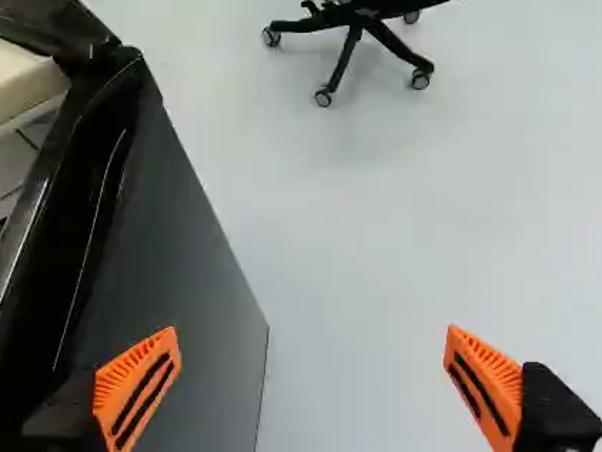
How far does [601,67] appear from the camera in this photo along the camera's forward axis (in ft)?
4.593

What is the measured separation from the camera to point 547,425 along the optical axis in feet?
0.340

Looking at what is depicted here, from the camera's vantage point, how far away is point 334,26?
1.324 meters

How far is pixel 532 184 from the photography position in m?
1.131

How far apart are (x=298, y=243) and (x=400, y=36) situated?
3.432ft

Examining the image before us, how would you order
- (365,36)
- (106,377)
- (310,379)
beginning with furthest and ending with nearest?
(365,36) > (310,379) > (106,377)

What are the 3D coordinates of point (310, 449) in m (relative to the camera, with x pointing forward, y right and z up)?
(0.766, 0.023, -0.540)

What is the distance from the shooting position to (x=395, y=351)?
0.876 m

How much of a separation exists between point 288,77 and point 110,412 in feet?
4.601

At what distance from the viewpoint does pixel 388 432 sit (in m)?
0.781

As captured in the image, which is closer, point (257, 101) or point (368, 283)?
point (368, 283)

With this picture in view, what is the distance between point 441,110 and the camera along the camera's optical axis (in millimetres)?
1288

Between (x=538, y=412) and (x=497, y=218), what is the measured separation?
1108 millimetres

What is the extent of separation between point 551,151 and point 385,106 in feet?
1.980

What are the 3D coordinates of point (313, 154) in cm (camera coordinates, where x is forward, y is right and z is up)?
(119.4, 4.4, 23.9)

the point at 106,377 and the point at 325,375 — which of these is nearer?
the point at 106,377

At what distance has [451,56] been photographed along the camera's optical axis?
142.7 centimetres
